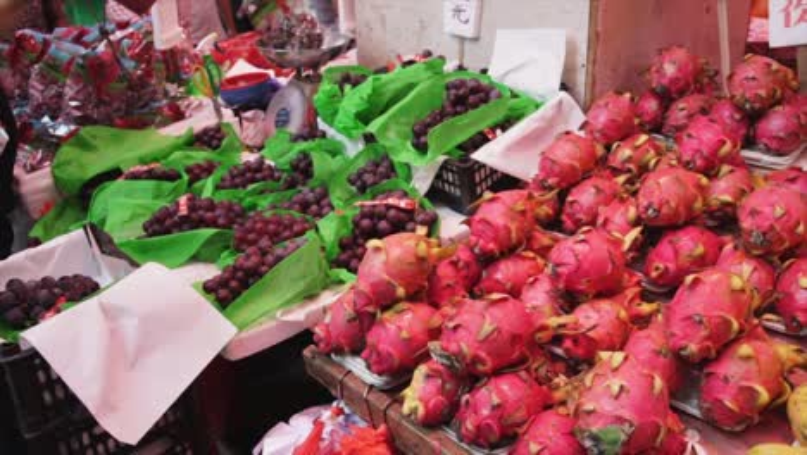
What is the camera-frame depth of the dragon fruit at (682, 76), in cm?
191.2
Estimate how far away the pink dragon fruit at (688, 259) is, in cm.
139.0
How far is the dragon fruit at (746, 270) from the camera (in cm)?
129.8
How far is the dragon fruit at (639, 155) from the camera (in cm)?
169.6
